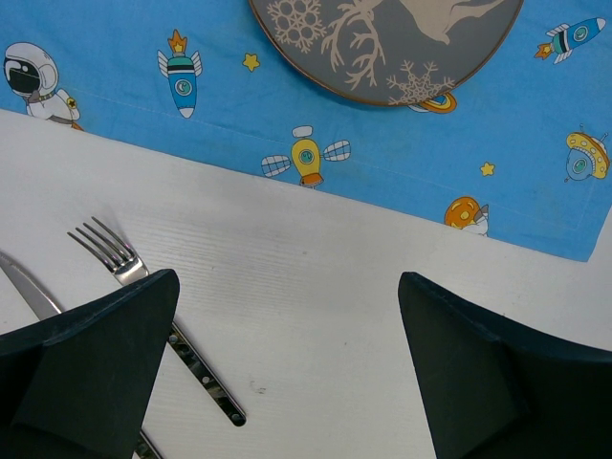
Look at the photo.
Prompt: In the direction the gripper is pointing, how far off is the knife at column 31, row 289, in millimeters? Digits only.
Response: 63

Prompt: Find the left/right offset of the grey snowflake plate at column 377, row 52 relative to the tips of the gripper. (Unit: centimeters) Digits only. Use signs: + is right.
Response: +5.9

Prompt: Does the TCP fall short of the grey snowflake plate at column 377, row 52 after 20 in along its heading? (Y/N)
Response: N

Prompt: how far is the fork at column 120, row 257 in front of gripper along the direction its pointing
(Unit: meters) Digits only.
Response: 0.085

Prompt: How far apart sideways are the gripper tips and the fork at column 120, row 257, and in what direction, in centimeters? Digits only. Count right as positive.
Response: -13.5

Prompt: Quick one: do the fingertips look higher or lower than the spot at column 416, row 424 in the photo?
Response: higher

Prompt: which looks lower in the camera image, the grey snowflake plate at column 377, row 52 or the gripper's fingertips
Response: the gripper's fingertips

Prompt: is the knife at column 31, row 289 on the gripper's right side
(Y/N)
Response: N

